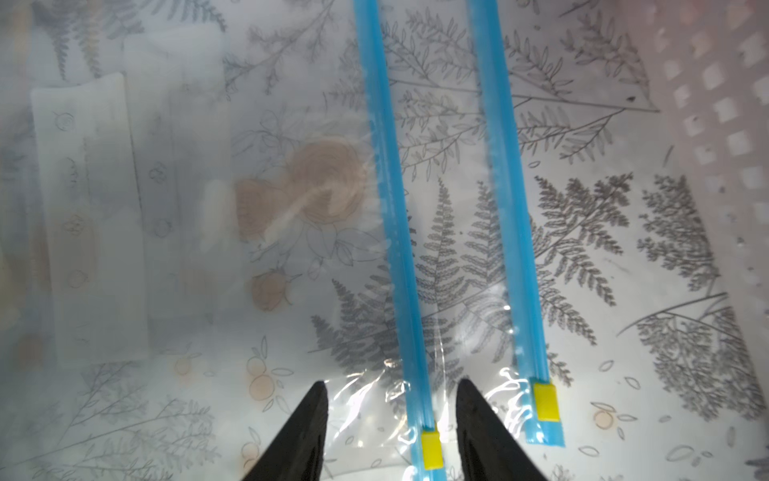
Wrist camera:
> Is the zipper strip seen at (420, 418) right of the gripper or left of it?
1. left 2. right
2
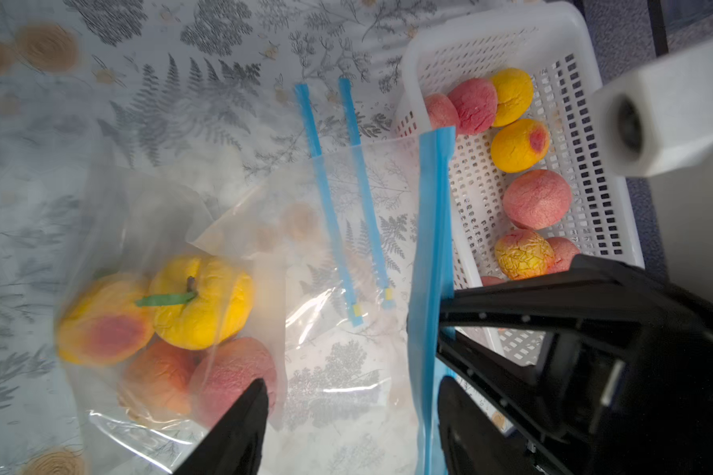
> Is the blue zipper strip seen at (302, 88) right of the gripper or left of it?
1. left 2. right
1
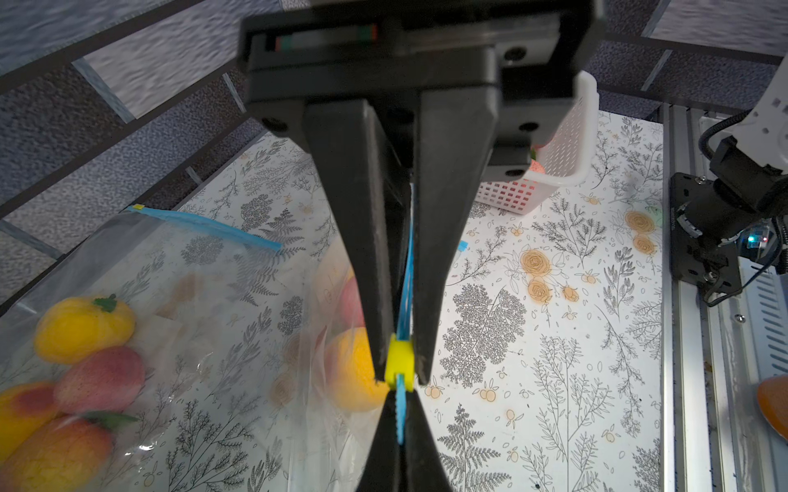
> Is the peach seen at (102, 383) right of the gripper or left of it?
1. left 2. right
1
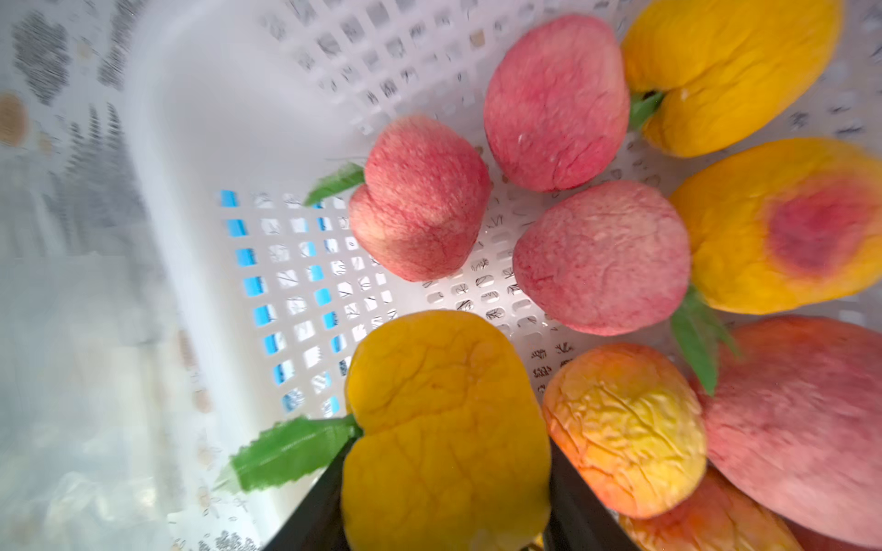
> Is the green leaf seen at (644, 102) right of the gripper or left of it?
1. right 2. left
1
